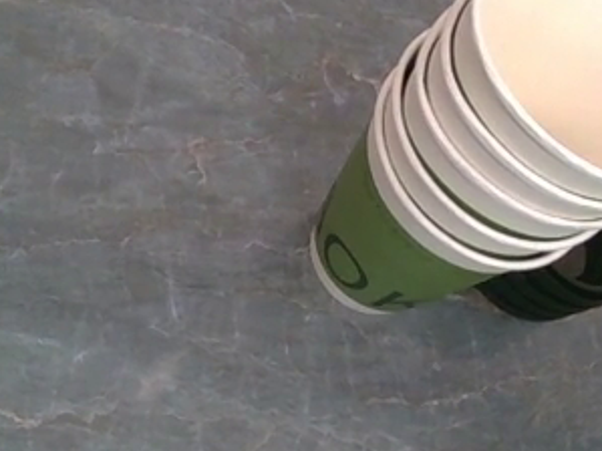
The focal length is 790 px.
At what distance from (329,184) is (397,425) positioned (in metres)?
0.12

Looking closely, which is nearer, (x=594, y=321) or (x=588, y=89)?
(x=588, y=89)

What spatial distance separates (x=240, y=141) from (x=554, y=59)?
155 millimetres

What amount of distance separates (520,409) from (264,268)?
5.51 inches

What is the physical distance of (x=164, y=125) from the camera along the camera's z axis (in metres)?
0.37

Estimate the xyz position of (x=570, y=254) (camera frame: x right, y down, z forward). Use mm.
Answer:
(128, 14, 373)

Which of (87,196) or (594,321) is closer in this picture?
(87,196)

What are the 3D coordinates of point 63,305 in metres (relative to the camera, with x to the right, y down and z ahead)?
(-0.097, 0.033, 0.323)

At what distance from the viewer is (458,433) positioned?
0.36 meters

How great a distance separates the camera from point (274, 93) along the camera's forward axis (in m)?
0.40

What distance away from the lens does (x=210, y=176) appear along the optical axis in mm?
366

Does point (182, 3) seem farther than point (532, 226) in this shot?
Yes

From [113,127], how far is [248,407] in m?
0.14

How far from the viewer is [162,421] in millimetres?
317

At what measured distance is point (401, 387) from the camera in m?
0.36

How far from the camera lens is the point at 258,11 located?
1.350ft

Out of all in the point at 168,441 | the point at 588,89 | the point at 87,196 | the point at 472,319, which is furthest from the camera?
the point at 472,319

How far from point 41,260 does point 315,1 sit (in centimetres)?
20.2

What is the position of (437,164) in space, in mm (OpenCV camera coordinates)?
(42, -19, 243)

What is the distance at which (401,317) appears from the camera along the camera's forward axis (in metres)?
0.37

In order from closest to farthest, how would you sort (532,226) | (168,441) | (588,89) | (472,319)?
(532,226) → (588,89) → (168,441) → (472,319)

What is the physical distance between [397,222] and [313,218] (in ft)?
0.34

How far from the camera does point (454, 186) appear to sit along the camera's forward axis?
0.797 feet
